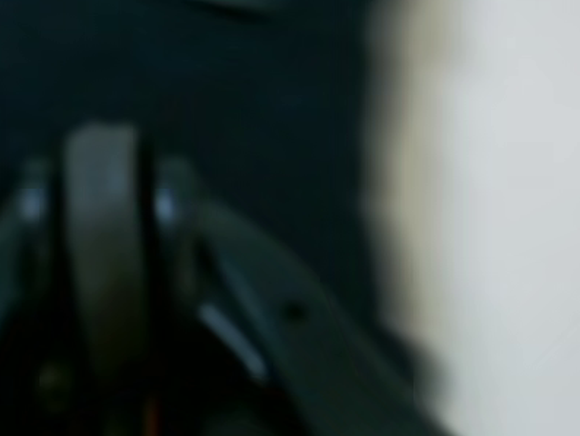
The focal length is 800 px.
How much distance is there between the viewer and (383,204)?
8.18 inches

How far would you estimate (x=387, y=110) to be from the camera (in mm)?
215

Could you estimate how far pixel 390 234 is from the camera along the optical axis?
208mm

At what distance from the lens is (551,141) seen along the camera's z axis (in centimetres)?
22.7

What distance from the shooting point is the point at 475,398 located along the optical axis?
0.664ft

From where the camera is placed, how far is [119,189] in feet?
0.32

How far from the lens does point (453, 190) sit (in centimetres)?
21.8

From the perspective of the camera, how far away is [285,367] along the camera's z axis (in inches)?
2.96

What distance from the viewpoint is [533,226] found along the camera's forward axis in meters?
0.22
